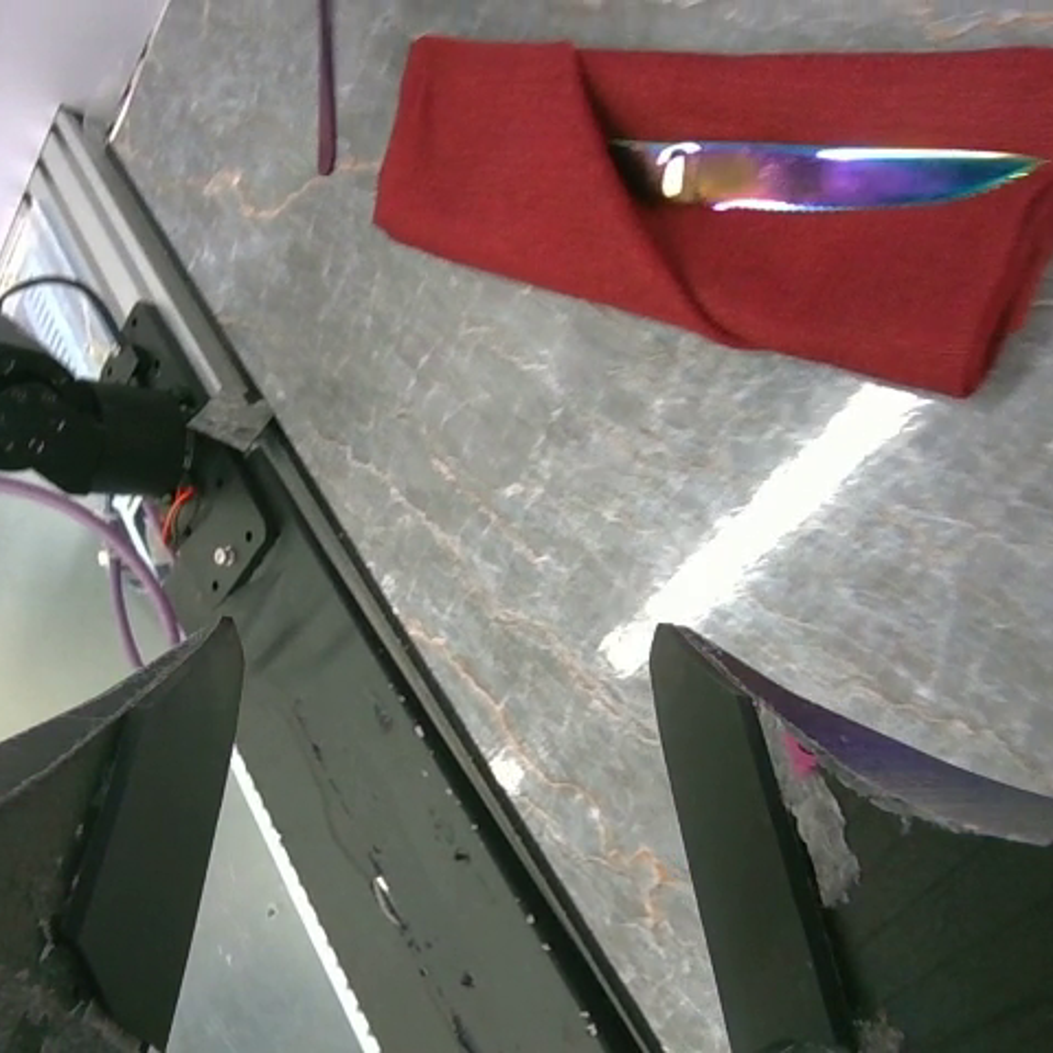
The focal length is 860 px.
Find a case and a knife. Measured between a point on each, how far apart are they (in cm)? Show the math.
Case: at (525, 187), depth ≈ 31.8 cm
Knife: at (834, 167), depth ≈ 25.6 cm
Gap in the image plane ≈ 9.0 cm
Depth gap = 31.8 - 25.6 = 6.2 cm
Straight-line distance = √(gap in the image plane² + depth gap²) = √(9.0² + 6.2²) = 10.9 cm
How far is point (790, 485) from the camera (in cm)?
28.0
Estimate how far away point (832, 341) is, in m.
0.25
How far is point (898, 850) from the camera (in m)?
0.07
